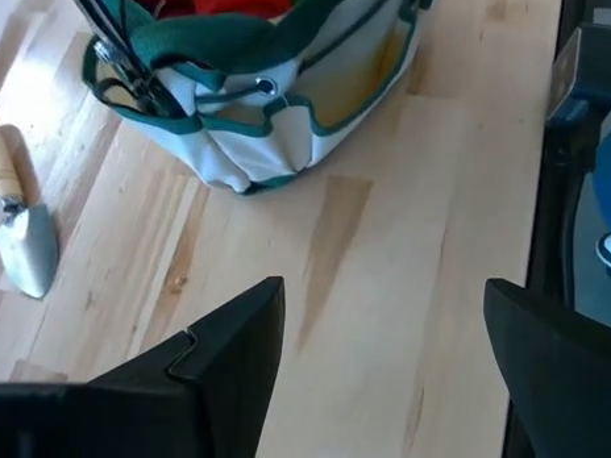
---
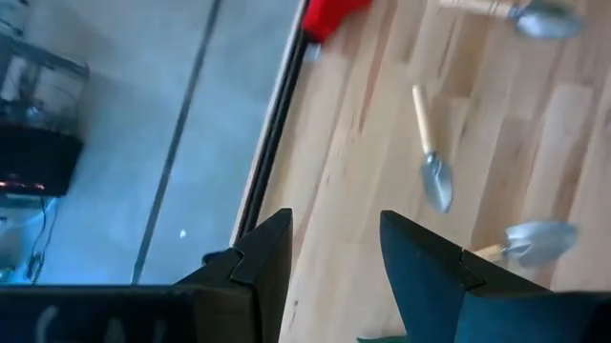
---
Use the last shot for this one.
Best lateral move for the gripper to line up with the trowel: right.
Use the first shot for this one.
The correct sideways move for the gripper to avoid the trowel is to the right.
